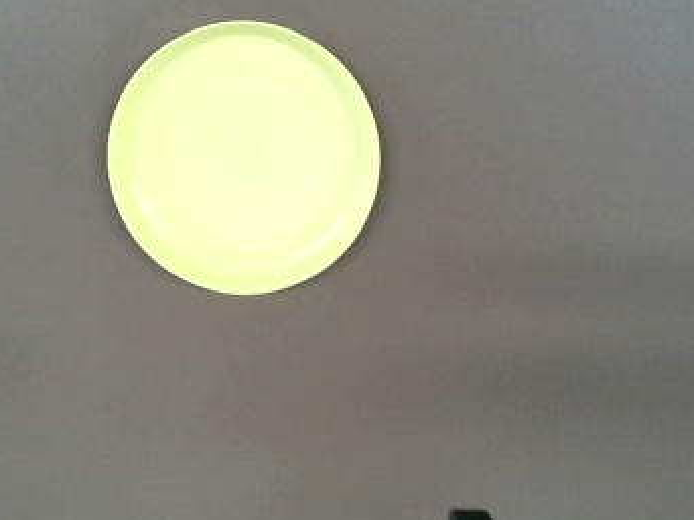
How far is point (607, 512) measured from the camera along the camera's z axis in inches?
24.82

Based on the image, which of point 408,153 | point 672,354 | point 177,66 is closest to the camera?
point 177,66

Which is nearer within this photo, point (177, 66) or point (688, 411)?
point (177, 66)

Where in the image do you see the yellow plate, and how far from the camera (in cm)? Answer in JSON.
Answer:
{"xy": [244, 159], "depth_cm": 54.0}

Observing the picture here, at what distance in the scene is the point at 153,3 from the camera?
515 mm

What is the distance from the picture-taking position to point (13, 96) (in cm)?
52.3

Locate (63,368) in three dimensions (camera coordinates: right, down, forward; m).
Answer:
(-0.213, 0.082, 0.575)

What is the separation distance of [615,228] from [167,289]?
1.062 feet

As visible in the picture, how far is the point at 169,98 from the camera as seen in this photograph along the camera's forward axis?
524mm

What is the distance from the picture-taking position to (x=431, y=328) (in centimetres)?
58.4

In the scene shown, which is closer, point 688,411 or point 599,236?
point 599,236

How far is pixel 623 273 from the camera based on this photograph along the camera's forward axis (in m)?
0.58

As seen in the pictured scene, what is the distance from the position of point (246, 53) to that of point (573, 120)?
22.9 cm

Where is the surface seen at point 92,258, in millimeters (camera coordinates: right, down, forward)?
(-185, -1, 555)

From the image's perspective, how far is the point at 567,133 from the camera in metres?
0.56

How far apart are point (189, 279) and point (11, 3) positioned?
0.736 ft

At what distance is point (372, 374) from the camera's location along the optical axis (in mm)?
590

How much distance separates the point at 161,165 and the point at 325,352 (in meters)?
0.18
